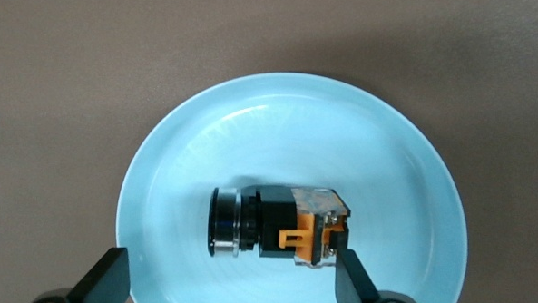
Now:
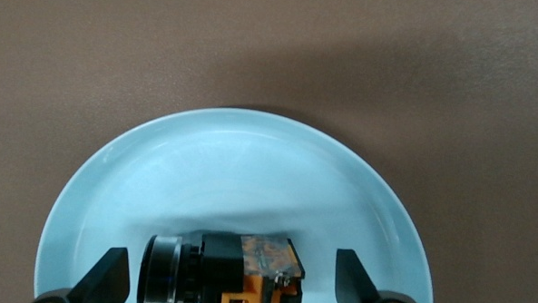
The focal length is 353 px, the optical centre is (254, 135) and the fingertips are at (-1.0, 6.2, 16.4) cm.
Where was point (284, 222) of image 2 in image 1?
[329, 175]
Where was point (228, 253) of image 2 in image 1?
[282, 198]
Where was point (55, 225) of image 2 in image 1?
[130, 185]
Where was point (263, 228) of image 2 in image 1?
[310, 180]
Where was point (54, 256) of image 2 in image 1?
[130, 212]
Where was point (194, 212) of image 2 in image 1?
[248, 169]
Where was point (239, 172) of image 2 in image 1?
[288, 132]
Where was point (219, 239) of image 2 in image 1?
[272, 188]
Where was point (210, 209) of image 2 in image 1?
[263, 165]
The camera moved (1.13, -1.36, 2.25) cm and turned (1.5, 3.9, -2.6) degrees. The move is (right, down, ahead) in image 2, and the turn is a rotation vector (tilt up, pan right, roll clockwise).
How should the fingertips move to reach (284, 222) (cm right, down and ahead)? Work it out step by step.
Match in image 1: (329, 175)
Lens distortion: small
Corrected for the turn = (329, 175) rotated by (-1.5, -3.9, 2.6) degrees = (302, 187)
Shift in y = 187 - 222 = -35 px
Pixels from centre = 187 - 135 = 52 px
Depth = (focal length * move down - pixels from centre * move ahead) / shift = (353 * (-1.36) - 52 * 2.25) / (-35) = (-480.08 - 117) / (-35) = -597.08 / (-35) = 17.1 cm
Right of the camera = (x - centre x) * depth / focal length = (284 - 254) * 17.1 / 353 = 1.5 cm
Down from the camera = (y - centre y) * depth / focal length = (222 - 135) * 17.1 / 353 = 4.2 cm
From the fingertips = (right, down, depth) - fingertips = (1.5, 4.2, 17.1) - (-1.0, 6.2, 16.4) = (2.5, -2.0, 0.7) cm
Would the fingertips close on that exact spot? no
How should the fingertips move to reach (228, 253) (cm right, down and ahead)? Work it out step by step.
Match in image 1: (282, 198)
Lens distortion: small
Corrected for the turn = (282, 198) rotated by (-1.5, -3.9, 2.6) degrees = (255, 208)
Shift in y = 208 - 253 = -45 px
Pixels from centre = 208 - 135 = 73 px
Depth = (focal length * move down - pixels from centre * move ahead) / shift = (353 * (-1.36) - 73 * 2.25) / (-45) = (-480.08 - 164.25) / (-45) = -644.33 / (-45) = 14.3 cm
Right of the camera = (x - centre x) * depth / focal length = (228 - 254) * 14.3 / 353 = -1.1 cm
Down from the camera = (y - centre y) * depth / focal length = (253 - 135) * 14.3 / 353 = 4.8 cm
From the fingertips = (right, down, depth) - fingertips = (-1.1, 4.8, 14.3) - (-1.0, 6.2, 16.4) = (-0.1, -1.4, -2.1) cm
Would the fingertips close on that exact spot? maybe
